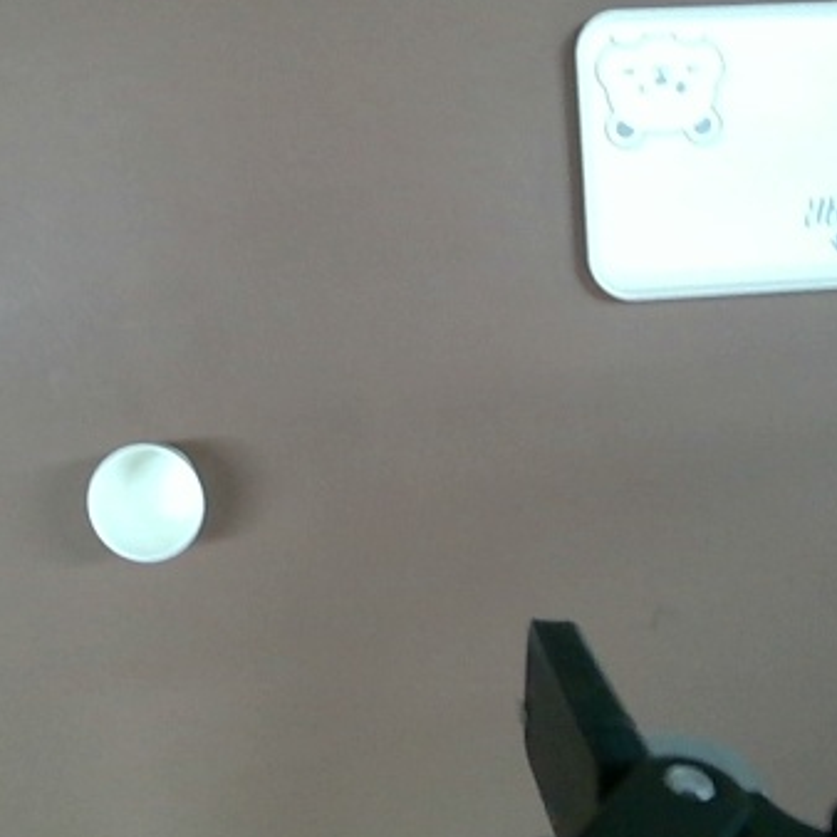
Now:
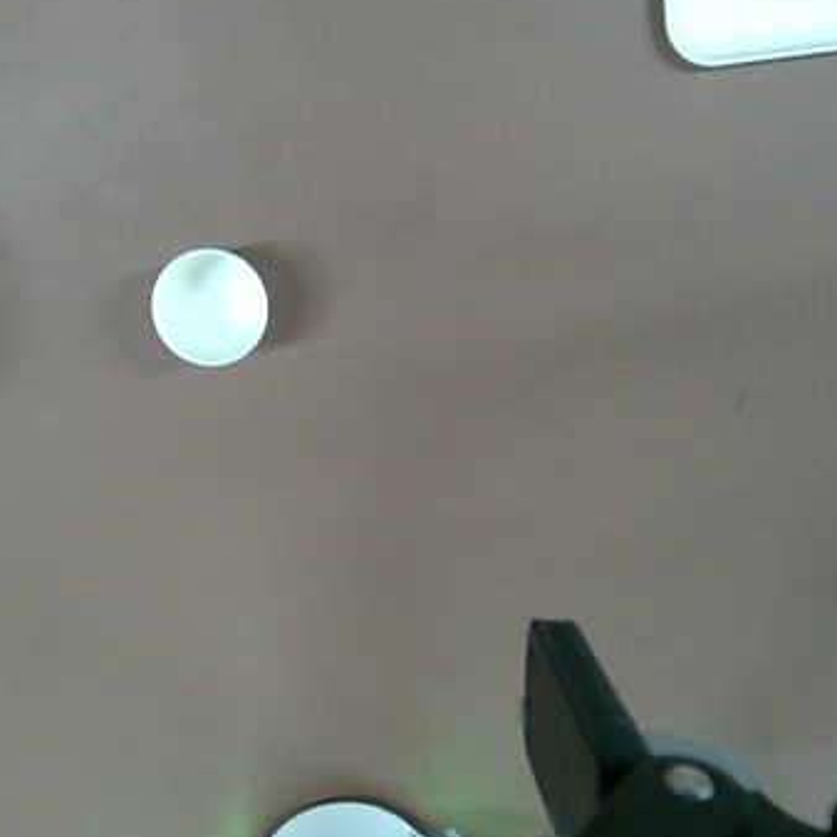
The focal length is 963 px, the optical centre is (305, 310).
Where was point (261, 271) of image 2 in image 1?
[198, 467]
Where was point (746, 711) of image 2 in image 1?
out of view
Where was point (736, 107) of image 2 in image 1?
[652, 337]
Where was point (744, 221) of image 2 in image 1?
[659, 443]
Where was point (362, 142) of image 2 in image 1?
[304, 347]
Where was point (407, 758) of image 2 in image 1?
out of view
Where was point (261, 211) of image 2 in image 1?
[202, 407]
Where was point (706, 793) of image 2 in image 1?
on the gripper
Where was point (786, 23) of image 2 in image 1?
[695, 265]
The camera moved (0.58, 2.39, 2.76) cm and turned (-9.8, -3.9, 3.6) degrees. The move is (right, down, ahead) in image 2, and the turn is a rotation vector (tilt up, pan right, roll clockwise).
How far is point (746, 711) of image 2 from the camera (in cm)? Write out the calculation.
Match in image 1: out of view, so can't triangulate
Estimated depth ~ 76.4 cm
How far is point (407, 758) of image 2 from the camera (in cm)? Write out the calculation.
Match in image 1: out of view, so can't triangulate
Estimated depth ~ 77.5 cm
